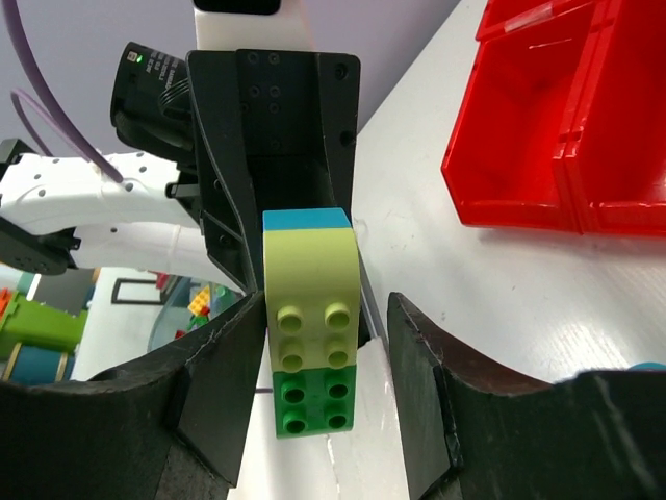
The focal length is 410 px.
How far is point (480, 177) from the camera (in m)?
0.401
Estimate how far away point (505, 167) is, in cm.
41.4
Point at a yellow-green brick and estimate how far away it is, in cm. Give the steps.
Pixel: (310, 301)
Edges: (309, 228), (317, 367)
Size in the image = √((317 − 309)² + (367 − 228)²) = 139 px
True size ≈ 5.0 cm
Depth = focal length × true size ÷ size in the image = 410 × 5.0 ÷ 139 = 14.7 cm
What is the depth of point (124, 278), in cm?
237.6
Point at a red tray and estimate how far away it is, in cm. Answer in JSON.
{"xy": [563, 135], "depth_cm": 29.1}
